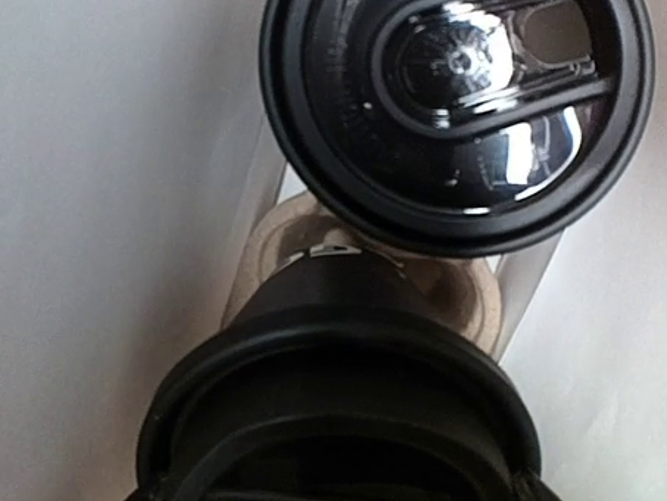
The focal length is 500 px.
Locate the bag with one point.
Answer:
(0,174)

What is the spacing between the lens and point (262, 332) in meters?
0.086

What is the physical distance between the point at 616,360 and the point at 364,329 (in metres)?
0.167

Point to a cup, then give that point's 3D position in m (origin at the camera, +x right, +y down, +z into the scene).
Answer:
[339,469], at (0.001, 0.036, 0.077)

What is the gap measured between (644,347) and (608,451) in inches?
2.13

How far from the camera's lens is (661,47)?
16.8 centimetres

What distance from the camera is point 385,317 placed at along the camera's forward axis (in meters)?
0.087

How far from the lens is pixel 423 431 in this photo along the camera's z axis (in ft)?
0.242

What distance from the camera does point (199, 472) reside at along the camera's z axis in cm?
7.5

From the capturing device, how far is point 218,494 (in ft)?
0.251

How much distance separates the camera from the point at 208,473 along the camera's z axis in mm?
75

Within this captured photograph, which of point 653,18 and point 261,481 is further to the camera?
point 653,18

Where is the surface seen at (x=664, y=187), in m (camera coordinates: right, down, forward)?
(0.140, -0.026, 0.177)

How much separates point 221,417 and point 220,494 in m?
0.014

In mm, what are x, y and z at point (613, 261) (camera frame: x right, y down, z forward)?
(121, 5, 191)

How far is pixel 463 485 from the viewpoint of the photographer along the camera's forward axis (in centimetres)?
7.7
